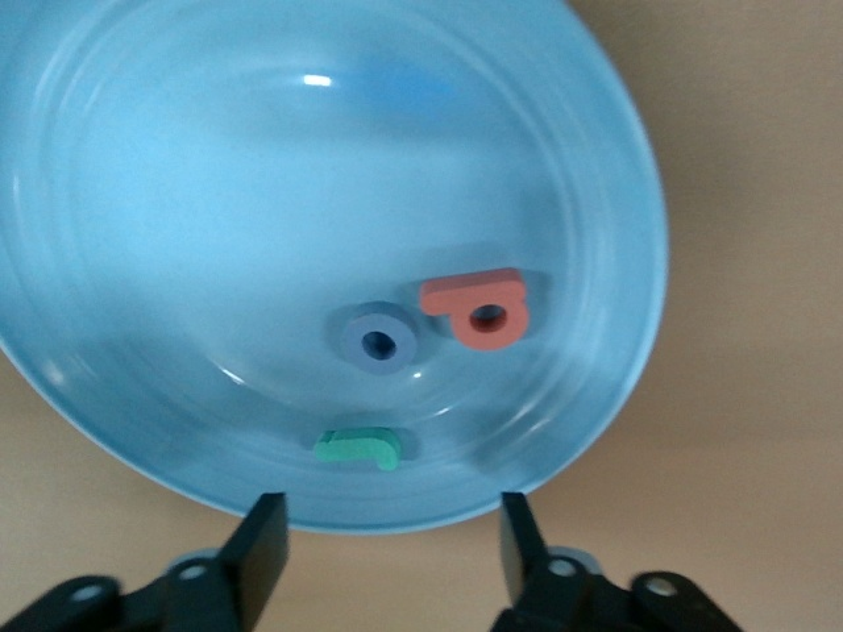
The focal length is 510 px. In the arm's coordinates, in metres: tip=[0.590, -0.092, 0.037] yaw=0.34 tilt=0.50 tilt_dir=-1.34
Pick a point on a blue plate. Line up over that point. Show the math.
Blue plate: pixel (232, 174)
Going straight down, the gripper lands at: (402, 443)
Error right in the image ≈ -0.044 m
Error up in the image ≈ 0.099 m
Image right, in the arm's axes = (cos(yaw), sin(yaw)) = (cos(0.34), sin(0.34)) = (0.943, 0.333)
Image up, in the arm's axes = (-sin(yaw), cos(yaw)) = (-0.333, 0.943)
Move = error right · image right + error up · image up = -0.044 · (0.943, 0.333) + 0.099 · (-0.333, 0.943) = (-0.074, 0.079) m
Target = tip + move = (0.590, -0.092) + (-0.074, 0.079) = (0.516, -0.013) m
Length of the move = √((-0.074)² + 0.079²) = 0.108 m
Lined up to begin with (within 0.02 m)? 0.108 ≥ 0.02, so no
